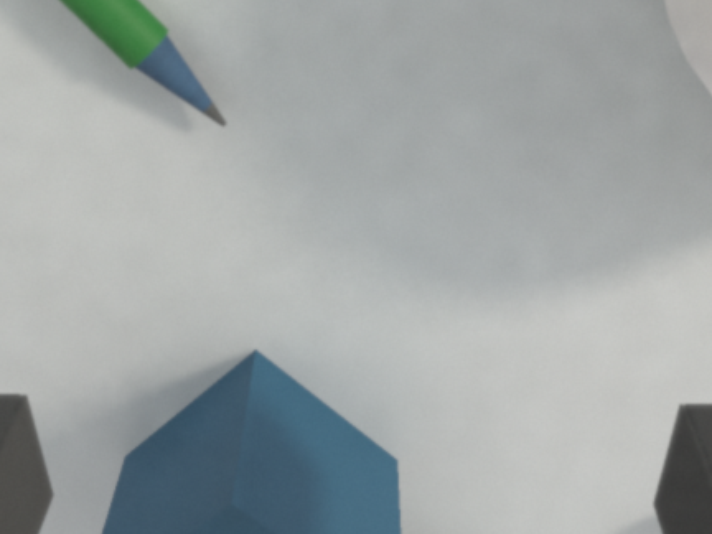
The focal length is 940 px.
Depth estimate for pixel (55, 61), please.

Approx. 17.5 centimeters.

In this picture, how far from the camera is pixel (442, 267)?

Approx. 19.8 centimeters.

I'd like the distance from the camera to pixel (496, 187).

Approx. 18.8 centimeters.

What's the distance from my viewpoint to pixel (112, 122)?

Approx. 18.1 centimeters.

